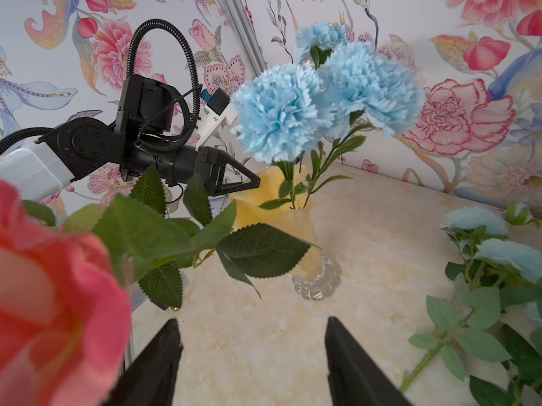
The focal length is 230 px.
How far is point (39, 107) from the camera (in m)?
0.485
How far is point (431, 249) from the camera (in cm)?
40.6
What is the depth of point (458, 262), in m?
0.375
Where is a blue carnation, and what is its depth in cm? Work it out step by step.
Pixel: (279, 104)
Edges: (238, 137), (322, 92)
Size in pixels = sqrt((322 - 238)**2 + (137 - 92)**2) = 95 px
Actual size ~ 7.3 cm
Depth = focal length * actual size / size in pixels = 230 * 7.3 / 95 = 17.7 cm
